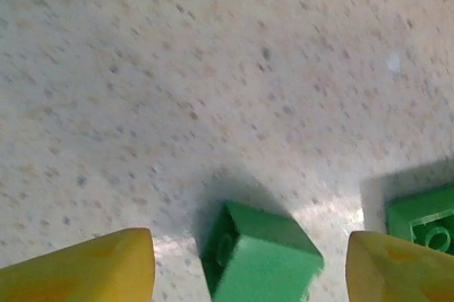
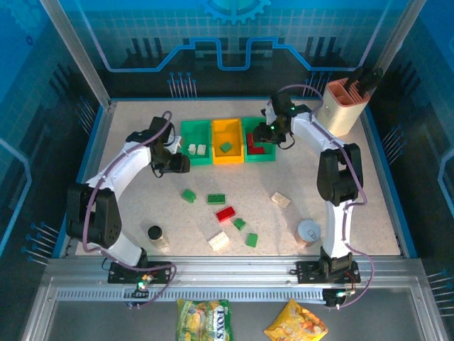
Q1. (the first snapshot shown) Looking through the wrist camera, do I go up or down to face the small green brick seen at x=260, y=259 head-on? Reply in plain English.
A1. That's a move down.

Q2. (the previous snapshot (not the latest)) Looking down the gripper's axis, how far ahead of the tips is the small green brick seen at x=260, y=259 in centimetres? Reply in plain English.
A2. 5.9 cm from the fingertips.

